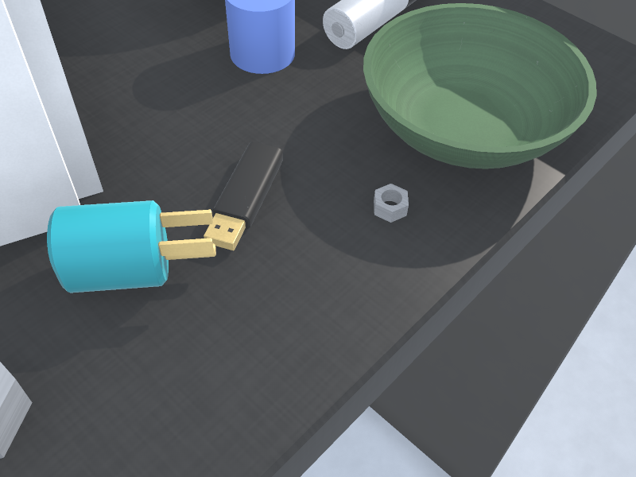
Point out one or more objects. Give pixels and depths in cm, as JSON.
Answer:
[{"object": "USB stick", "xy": [244, 194], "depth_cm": 27.1}, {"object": "plug", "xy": [119, 245], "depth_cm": 22.9}]

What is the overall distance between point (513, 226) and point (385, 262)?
0.055m

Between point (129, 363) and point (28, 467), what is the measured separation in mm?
43

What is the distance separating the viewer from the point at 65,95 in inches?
9.49

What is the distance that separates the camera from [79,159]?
0.867ft

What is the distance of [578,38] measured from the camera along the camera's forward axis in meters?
0.351

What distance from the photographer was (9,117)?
8.71 inches

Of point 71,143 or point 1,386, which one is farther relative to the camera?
point 71,143

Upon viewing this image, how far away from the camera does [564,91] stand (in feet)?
0.975

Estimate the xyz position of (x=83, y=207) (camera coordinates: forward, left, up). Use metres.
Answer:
(0.236, 0.079, 0.011)

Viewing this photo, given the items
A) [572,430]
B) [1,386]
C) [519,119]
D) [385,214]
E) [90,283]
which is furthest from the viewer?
[572,430]

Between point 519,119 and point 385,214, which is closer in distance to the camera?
point 385,214

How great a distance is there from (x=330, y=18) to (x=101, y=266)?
17.2 cm

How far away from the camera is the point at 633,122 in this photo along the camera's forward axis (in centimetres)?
32.8

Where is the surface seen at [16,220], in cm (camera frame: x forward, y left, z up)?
(25.4, 11.0, 0.7)

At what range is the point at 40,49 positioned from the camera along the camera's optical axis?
225mm

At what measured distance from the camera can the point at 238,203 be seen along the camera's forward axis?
26.8 cm

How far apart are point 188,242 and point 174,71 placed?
125 mm
